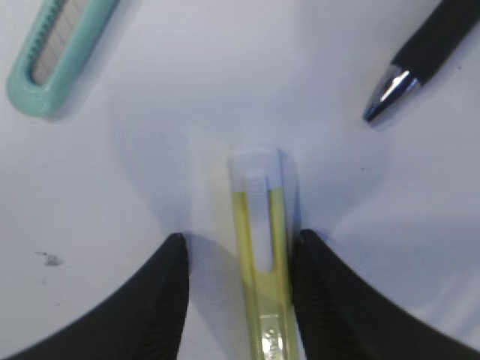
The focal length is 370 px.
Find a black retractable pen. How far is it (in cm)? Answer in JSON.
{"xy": [421, 58], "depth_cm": 9.8}
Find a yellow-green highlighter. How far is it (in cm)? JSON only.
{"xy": [256, 168], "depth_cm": 10.7}
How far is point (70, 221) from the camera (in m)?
0.123
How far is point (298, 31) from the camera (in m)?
0.106
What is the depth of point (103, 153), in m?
0.117
